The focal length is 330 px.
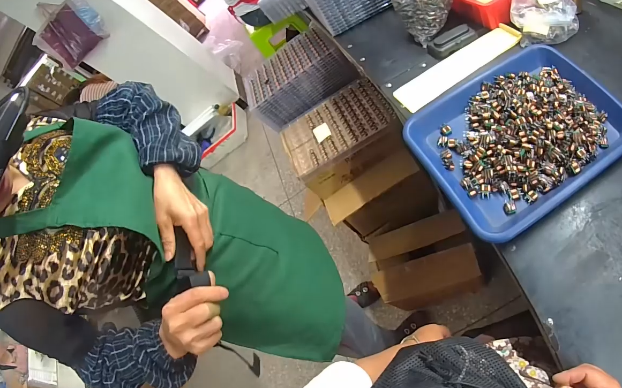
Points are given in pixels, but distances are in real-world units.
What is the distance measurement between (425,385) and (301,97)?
91.6cm

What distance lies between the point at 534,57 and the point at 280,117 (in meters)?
0.781

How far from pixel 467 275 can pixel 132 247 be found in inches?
31.44

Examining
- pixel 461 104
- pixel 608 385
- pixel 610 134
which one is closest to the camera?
pixel 608 385

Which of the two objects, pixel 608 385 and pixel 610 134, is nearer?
pixel 608 385

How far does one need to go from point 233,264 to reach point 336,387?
0.234 m

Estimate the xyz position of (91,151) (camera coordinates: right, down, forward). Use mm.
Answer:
(-287, -68, 360)

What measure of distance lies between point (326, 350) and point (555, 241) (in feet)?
1.505

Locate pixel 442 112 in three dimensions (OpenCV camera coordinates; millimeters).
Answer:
(212, -141, 503)

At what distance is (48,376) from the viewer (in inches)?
46.99

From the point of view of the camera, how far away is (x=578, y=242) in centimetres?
32.2

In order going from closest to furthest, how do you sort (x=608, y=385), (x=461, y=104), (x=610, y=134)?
(x=608, y=385), (x=610, y=134), (x=461, y=104)

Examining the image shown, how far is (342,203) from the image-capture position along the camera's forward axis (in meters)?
0.971

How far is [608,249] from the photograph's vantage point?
0.295 meters

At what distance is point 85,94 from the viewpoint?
6.186ft

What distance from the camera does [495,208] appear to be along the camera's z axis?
406mm

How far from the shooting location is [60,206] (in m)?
0.313

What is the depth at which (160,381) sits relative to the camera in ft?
1.096

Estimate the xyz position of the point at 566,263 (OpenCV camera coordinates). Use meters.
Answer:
(0.328, 0.075, 0.323)

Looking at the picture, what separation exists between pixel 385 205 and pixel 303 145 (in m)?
0.351

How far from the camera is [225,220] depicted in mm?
466
